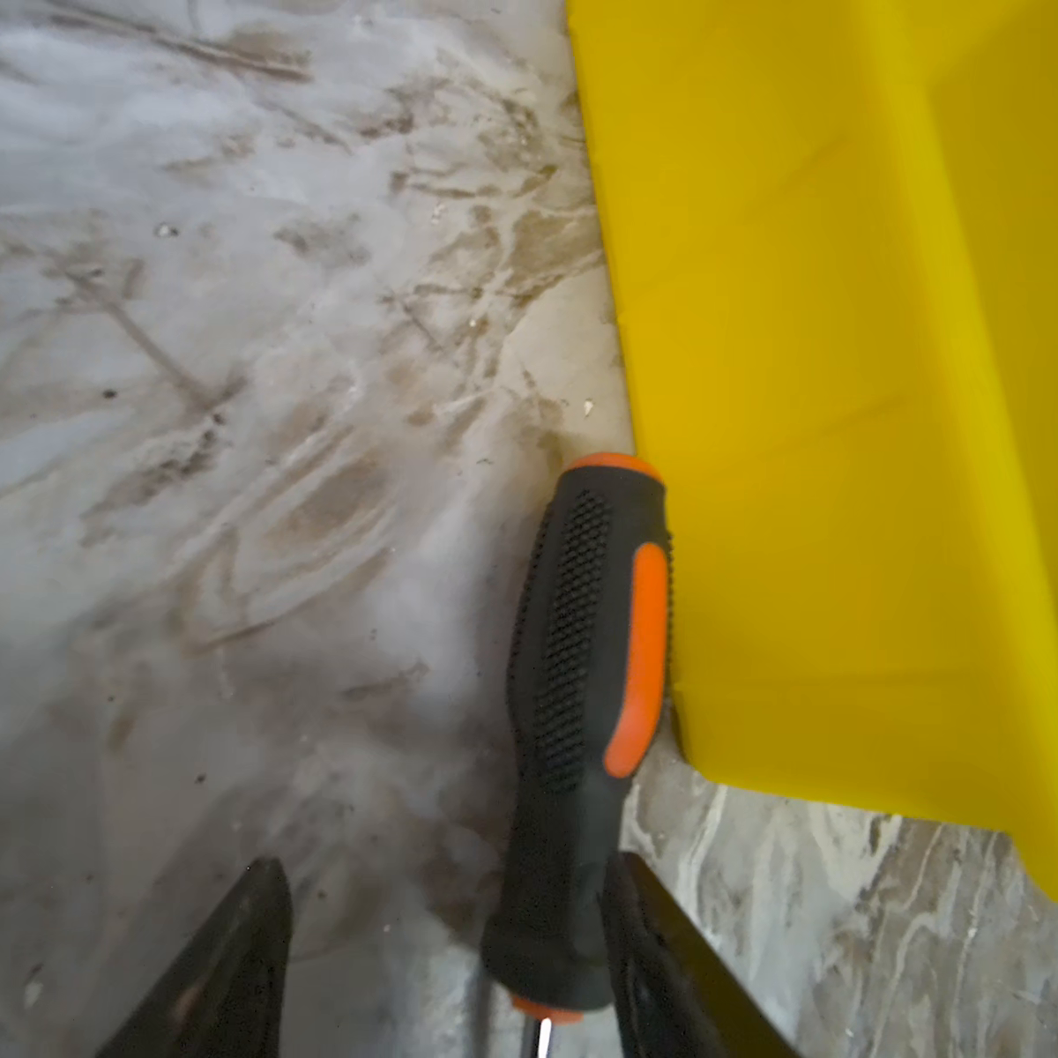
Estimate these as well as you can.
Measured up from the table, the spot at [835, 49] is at 2.9 in.
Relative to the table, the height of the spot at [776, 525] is 1.6 in.
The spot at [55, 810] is 0.0 in above the table.
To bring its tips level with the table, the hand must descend 0.9 in.
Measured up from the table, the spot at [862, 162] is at 2.8 in.
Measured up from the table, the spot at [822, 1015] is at 0.0 in.
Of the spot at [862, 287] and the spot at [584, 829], the spot at [584, 829] is lower.
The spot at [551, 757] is 1.0 in above the table.
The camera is 4.7 in above the table.
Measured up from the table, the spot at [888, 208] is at 2.9 in.
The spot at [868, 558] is 2.2 in above the table.
